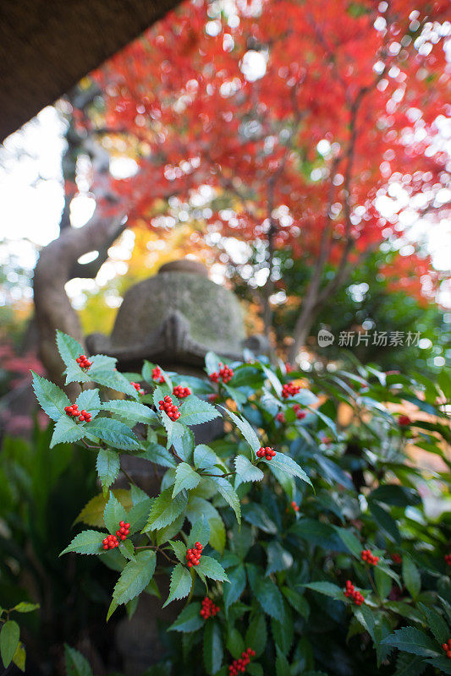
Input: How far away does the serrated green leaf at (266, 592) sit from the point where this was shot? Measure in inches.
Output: 25.9 in
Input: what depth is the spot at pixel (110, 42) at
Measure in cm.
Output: 78.4 cm
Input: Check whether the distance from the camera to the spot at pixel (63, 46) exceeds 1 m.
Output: No
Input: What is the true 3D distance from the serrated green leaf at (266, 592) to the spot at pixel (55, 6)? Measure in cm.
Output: 106.8 cm
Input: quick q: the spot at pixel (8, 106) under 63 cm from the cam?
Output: No
